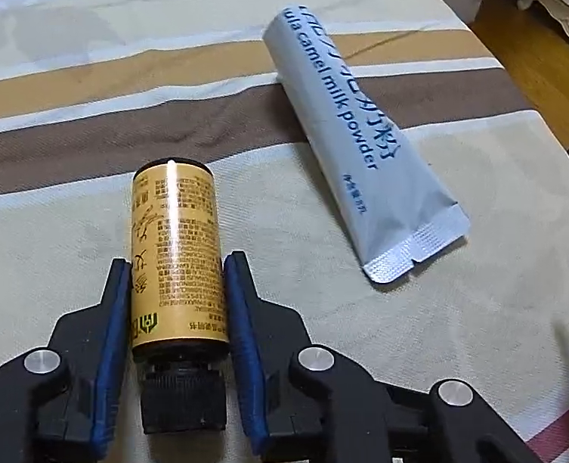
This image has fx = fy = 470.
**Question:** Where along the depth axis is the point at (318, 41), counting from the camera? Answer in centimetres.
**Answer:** 14.3

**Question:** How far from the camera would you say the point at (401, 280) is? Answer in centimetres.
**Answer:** 14.3

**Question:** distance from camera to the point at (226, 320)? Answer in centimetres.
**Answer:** 10.9

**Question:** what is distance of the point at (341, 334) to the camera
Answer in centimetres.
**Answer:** 13.0

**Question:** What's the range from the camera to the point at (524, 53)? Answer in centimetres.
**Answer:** 138.0

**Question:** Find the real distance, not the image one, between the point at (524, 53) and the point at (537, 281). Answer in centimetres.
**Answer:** 156.6

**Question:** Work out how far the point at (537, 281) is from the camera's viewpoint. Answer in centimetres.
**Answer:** 15.3

